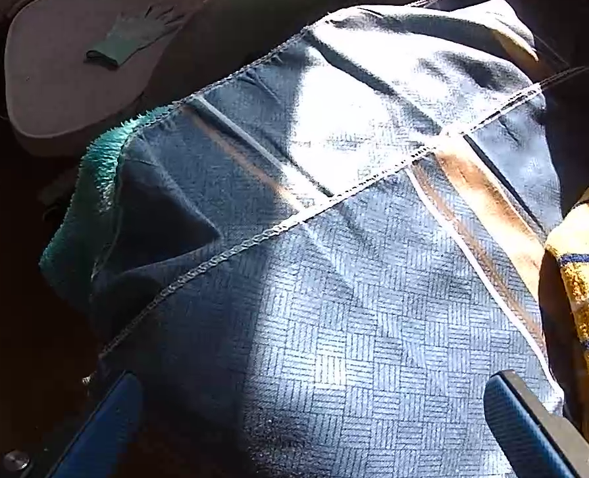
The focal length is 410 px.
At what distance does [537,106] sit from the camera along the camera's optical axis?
0.731ft

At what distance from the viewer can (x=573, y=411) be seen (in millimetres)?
154

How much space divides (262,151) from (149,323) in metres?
0.085

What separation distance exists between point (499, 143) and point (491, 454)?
16.2cm

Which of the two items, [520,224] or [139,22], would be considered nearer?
[520,224]

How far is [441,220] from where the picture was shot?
175 millimetres

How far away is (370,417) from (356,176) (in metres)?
0.100

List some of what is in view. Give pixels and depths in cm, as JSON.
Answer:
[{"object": "glove", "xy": [133, 35], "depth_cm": 58.2}, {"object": "blue blanket", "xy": [350, 272], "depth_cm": 15.4}, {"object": "padded pink stool", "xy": [84, 68], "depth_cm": 54.9}]

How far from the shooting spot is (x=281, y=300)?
0.140 m

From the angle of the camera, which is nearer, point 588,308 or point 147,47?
point 588,308

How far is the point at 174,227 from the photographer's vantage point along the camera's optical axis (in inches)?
5.62

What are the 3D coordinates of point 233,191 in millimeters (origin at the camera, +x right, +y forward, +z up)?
(-24, 159, 19)

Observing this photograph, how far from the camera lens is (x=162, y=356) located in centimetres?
13.0

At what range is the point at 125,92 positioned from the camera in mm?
543

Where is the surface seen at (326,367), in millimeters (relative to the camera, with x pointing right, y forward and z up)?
(11, 133, -44)

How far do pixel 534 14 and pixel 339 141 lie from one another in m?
0.266

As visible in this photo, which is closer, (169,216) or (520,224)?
(169,216)

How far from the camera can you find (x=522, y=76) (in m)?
0.228
